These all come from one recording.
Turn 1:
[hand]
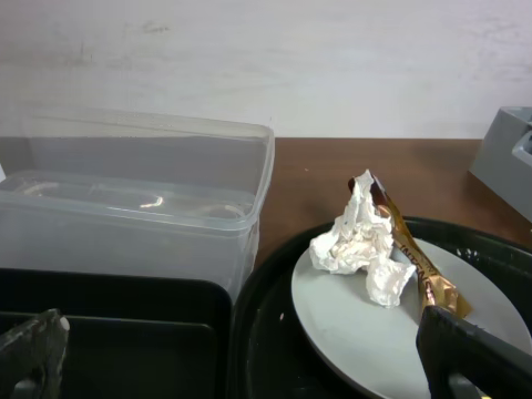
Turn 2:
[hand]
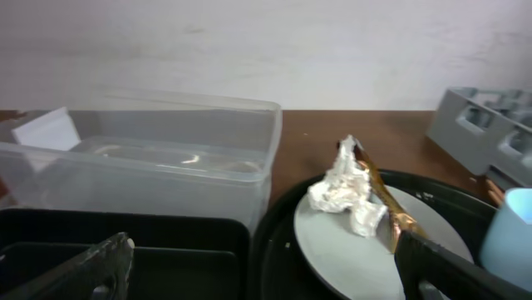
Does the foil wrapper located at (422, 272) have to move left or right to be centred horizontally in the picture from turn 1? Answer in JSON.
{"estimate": "left"}
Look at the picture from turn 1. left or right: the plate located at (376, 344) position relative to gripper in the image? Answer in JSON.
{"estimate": "right"}
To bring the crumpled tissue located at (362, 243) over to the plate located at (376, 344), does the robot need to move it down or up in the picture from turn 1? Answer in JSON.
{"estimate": "down"}
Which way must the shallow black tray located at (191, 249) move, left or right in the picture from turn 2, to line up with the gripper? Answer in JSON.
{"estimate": "right"}
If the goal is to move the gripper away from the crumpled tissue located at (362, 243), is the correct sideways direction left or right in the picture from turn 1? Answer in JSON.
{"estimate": "left"}
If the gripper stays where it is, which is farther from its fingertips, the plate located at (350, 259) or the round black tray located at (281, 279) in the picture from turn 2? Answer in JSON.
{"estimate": "plate"}
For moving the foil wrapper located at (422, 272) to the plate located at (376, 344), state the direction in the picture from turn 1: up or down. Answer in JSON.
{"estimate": "down"}
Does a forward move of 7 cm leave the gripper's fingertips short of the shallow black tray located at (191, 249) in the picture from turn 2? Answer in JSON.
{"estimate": true}
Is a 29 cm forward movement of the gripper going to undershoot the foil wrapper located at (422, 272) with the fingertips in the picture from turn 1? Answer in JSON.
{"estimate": false}
